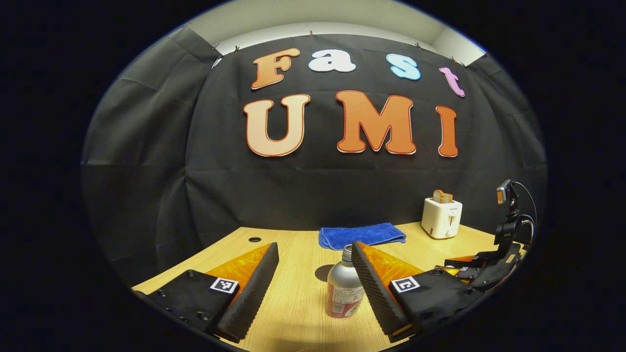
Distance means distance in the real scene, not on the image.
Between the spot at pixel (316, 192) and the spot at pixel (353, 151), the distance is 0.224 meters.
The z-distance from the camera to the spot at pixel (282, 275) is 0.307 meters.
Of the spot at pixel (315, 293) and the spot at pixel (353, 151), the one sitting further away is the spot at pixel (353, 151).
